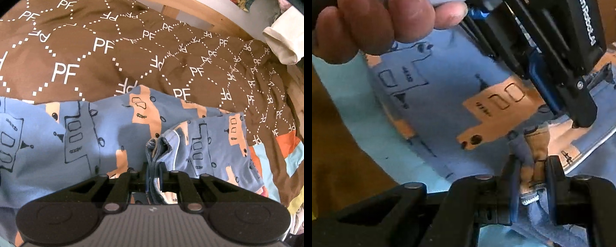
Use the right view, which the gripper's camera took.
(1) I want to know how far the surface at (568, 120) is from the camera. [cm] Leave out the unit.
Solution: 19.4
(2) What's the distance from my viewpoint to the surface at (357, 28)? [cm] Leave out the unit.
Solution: 12.0
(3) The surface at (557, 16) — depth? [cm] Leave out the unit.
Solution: 13.0
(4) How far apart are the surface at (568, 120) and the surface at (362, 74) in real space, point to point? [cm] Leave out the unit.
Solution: 15.4
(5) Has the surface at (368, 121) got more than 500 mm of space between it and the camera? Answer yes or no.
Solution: no
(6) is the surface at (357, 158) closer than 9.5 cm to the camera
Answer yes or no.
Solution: no
